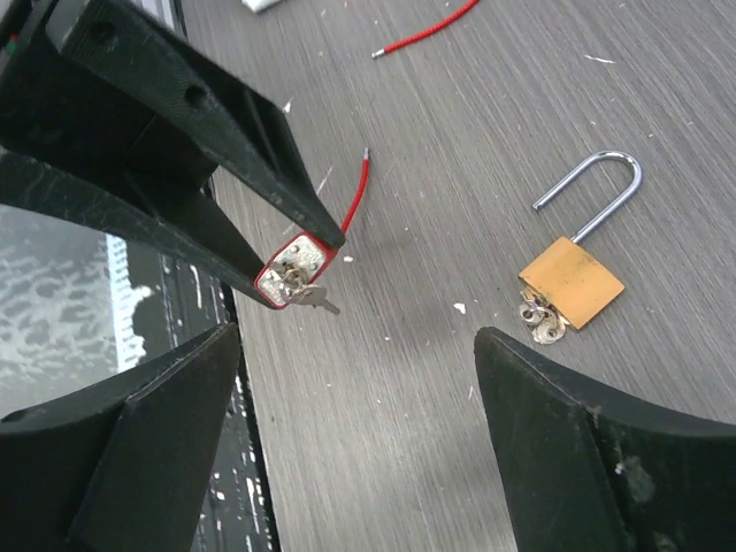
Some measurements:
(1) The silver key at 313,293 — how far ahead of the fingertips along the approach axis?
A) 2 centimetres B) 3 centimetres
Solution: B
(2) The brass padlock at 568,281 — how far ahead of the fingertips along the approach axis?
A) 12 centimetres B) 17 centimetres C) 34 centimetres D) 24 centimetres
Solution: A
(3) Give the horizontal offset in the image from the fingertips to the brass padlock at 568,281.
A) left: 15 centimetres B) right: 15 centimetres
Solution: B
(4) Where does the silver key at 313,293 sit laterally compared with the fingertips? A rough figure will do.
Solution: Left: 2 centimetres
